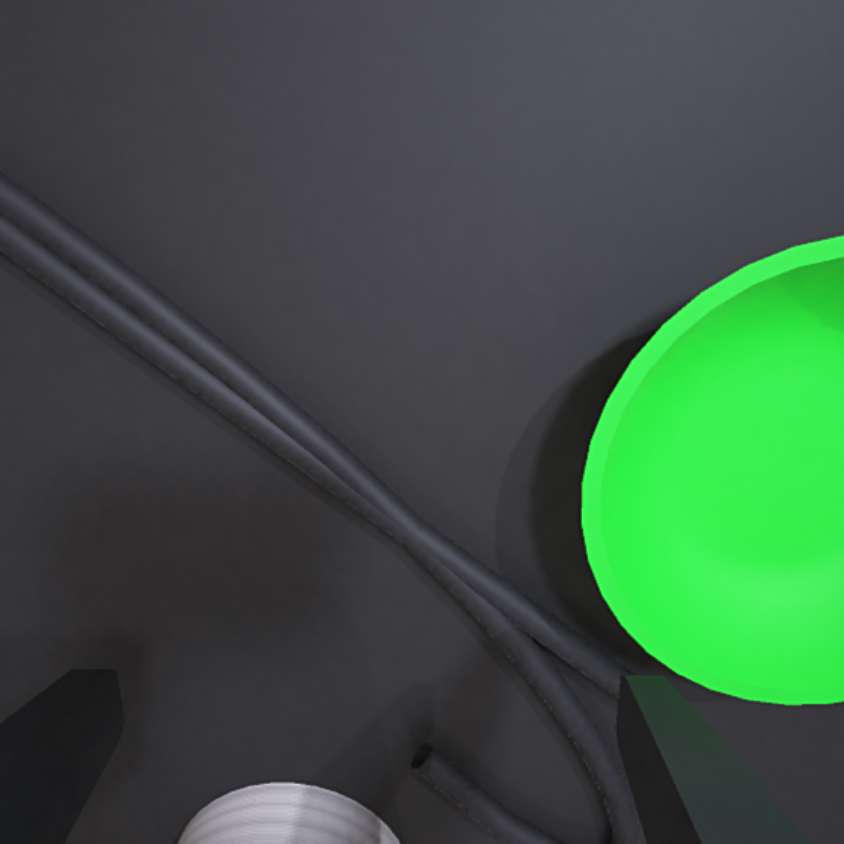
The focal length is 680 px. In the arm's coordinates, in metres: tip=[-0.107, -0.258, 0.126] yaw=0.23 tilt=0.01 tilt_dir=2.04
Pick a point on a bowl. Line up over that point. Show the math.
Bowl: at (733, 484)
Going straight down, the gripper lands at: (391, 542)
Offset right in the image: about 0.064 m
Offset up in the image: about 0.015 m
Image right, in the arm's axes = (cos(yaw), sin(yaw)) = (cos(0.23), sin(0.23)) = (0.974, 0.228)
Image up, in the arm's axes = (-sin(yaw), cos(yaw)) = (-0.228, 0.974)
Move = offset right * image right + offset up * image up = 0.064 * (0.974, 0.228) + 0.015 * (-0.228, 0.974) = (0.059, 0.029) m
Goal = tip + move = (-0.107, -0.258) + (0.059, 0.029) = (-0.048, -0.229) m
Distance to move = sqrt(0.059^2 + 0.029^2) = 0.066 m
Lined up to begin with (within 0.02 m)? 0.066 >= 0.02, so no
